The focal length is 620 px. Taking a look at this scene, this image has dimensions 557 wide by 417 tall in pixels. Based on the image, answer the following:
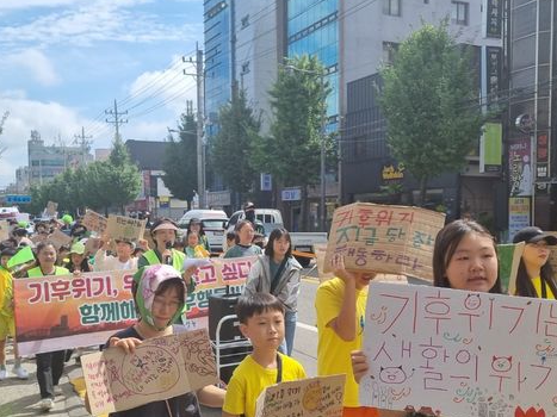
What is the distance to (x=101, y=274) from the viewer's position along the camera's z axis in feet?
21.2

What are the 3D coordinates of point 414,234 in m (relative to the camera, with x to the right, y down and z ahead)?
(0.75, 0.14, 3.41)

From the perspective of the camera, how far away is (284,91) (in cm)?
3559

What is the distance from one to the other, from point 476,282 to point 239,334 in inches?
183

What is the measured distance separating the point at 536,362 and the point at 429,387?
1.21 ft

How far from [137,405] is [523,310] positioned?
5.16 ft

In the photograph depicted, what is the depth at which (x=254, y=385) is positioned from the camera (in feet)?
9.30

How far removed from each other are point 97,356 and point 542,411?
177 cm

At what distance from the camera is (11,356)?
888cm

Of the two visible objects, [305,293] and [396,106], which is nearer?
[305,293]

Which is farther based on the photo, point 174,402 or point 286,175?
point 286,175

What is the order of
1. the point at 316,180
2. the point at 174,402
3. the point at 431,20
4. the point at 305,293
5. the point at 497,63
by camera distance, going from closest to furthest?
the point at 174,402 < the point at 305,293 < the point at 497,63 < the point at 316,180 < the point at 431,20

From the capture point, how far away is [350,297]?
128 inches

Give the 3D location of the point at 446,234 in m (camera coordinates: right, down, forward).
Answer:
(0.68, 0.10, 2.50)

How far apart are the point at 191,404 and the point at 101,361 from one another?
18.8 inches

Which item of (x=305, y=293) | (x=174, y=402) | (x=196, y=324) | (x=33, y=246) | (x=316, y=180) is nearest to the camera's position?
(x=174, y=402)

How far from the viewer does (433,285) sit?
2.60m

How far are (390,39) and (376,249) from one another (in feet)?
139

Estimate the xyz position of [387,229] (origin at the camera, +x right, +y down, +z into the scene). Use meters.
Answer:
(0.60, 0.12, 3.43)

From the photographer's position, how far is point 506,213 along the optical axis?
2971 cm

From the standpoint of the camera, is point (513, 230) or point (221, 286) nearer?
point (221, 286)

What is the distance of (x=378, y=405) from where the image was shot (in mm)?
2279

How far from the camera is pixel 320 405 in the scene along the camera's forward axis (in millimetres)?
2701
